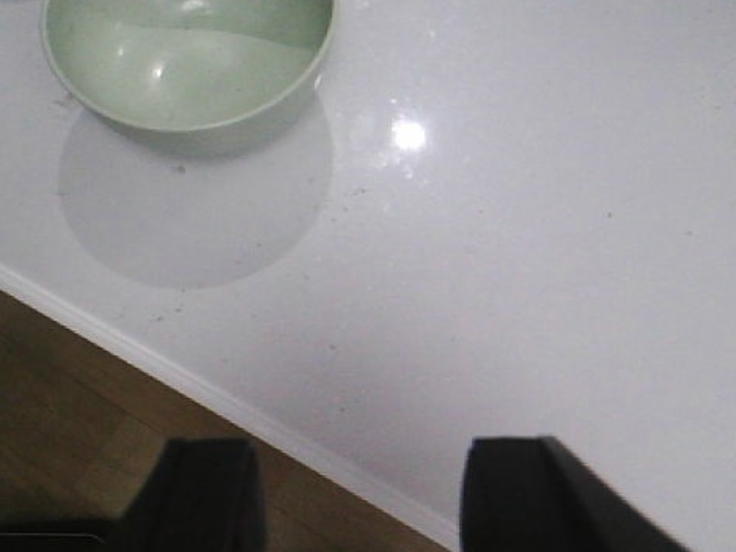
distance from camera to pixel (710, 164)?
0.387 m
How far is it from pixel (710, 164) over to pixel (375, 282)?
0.175 m
If you measured from the camera, how much farther would pixel (433, 16) be than pixel (661, 373)?
0.077 m
Camera-to-pixel (422, 158) range?
0.386 m
How far does the camera sit from pixel (428, 93)?
0.402 m
I'd like the distance from the camera to pixel (22, 466).
1.081 m
distance camera pixel (375, 282)
0.360 m
